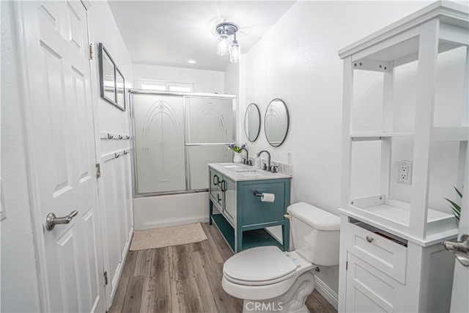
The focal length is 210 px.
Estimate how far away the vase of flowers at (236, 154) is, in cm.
317.0
